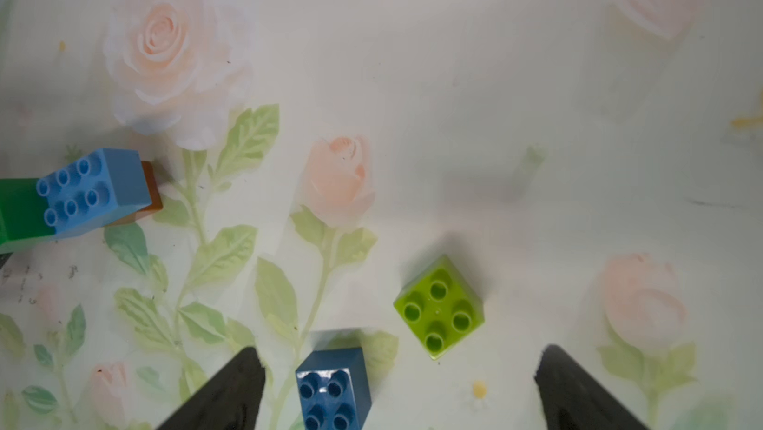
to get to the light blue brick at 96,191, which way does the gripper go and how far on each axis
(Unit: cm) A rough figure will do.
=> 17cm to the left, then 1cm up, then 9cm forward
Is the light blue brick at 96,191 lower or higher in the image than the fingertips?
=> Higher
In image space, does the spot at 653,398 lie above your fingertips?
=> No
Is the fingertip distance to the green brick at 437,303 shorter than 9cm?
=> Yes
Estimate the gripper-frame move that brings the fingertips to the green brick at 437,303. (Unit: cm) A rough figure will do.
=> 2cm to the right, then 3cm down, then 5cm forward
